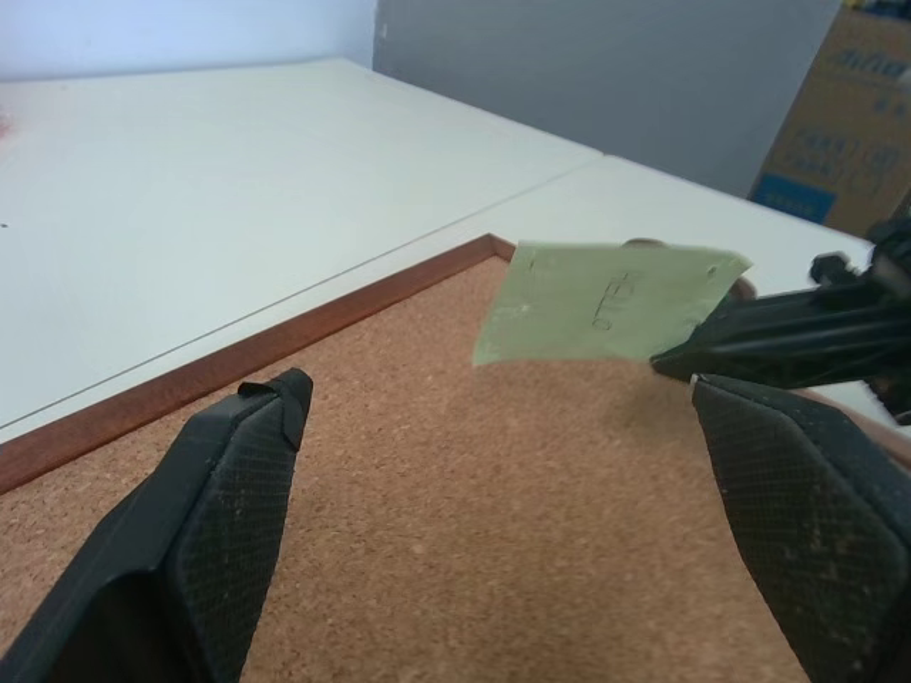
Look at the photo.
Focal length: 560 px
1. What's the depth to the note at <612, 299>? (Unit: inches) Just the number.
6.9
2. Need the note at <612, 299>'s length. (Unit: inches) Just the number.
2.9
